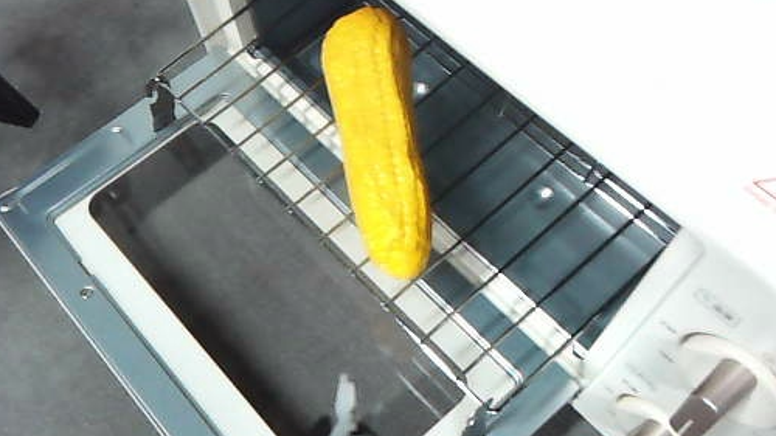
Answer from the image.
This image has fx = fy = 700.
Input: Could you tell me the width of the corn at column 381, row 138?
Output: 1.4 inches
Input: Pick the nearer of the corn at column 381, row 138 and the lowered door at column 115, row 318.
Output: the corn
